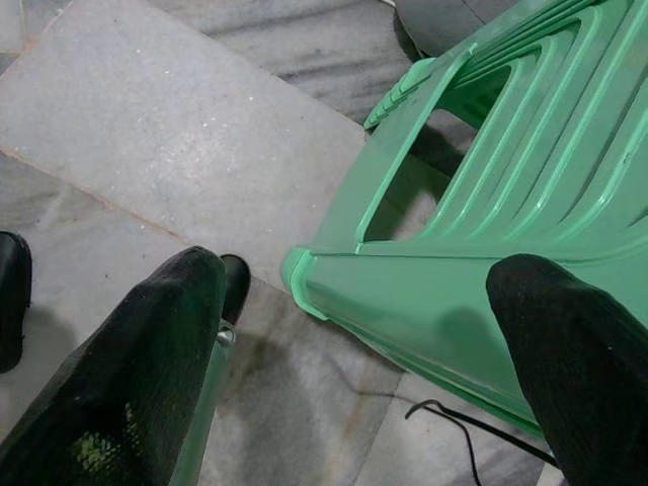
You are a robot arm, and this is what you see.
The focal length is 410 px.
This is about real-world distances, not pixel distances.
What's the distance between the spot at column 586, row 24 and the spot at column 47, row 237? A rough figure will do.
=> approx. 67 centimetres
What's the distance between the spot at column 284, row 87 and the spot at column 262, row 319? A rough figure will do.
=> approx. 37 centimetres
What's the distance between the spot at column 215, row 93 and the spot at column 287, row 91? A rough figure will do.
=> approx. 11 centimetres
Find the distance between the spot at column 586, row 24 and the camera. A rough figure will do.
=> approx. 26 centimetres
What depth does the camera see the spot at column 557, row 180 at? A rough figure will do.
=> approx. 22 centimetres
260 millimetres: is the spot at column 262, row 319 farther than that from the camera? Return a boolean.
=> true
